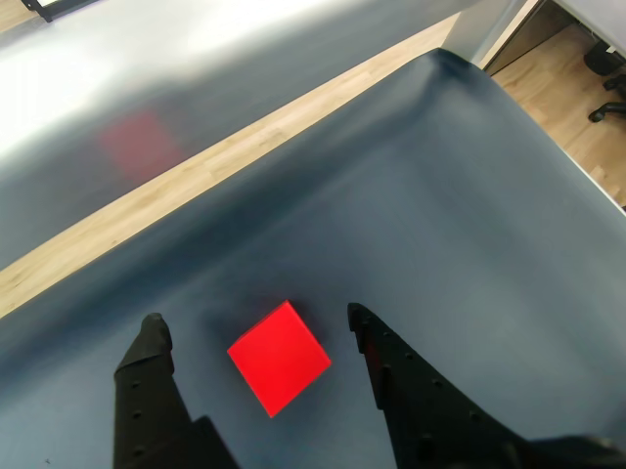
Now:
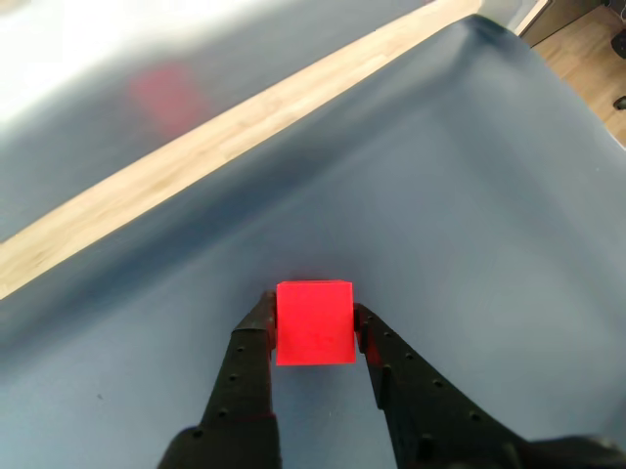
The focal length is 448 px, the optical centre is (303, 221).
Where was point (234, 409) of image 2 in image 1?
on the gripper
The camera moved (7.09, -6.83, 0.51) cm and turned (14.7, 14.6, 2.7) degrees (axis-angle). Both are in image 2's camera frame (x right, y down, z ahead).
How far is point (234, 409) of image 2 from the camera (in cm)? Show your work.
Same point in image 1: it moves with the camera, so can't triangulate
Depth ≈ 8.6 cm
